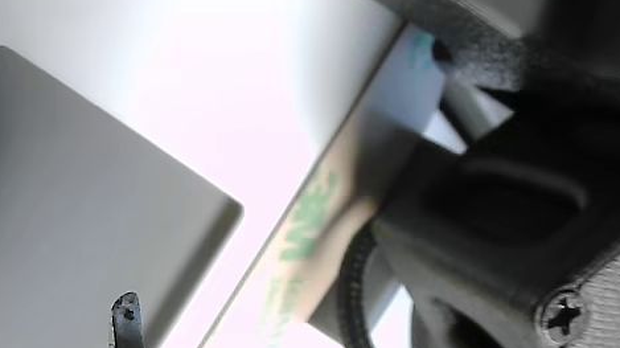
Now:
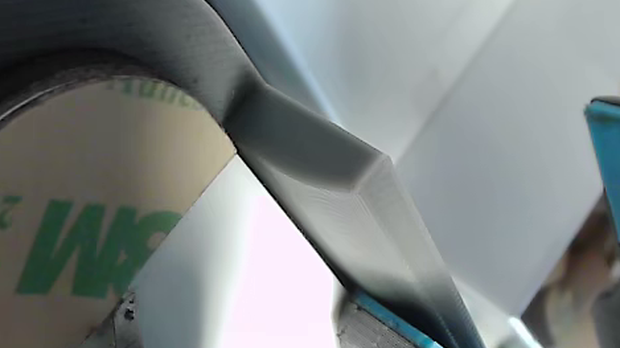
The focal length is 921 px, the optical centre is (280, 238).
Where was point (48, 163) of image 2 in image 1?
out of view
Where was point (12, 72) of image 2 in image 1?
out of view
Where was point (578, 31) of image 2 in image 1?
out of view
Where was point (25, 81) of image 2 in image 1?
out of view
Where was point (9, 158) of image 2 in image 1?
out of view
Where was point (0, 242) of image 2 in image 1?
out of view
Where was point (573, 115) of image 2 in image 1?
out of view
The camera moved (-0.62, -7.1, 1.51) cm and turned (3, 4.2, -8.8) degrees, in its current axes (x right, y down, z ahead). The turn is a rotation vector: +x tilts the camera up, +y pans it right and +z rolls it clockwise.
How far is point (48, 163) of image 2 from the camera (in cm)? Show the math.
In image 1: out of view, so can't triangulate
Depth by eye: about 9.0 cm
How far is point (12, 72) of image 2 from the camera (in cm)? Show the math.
In image 1: out of view, so can't triangulate
Depth by eye: about 8.8 cm
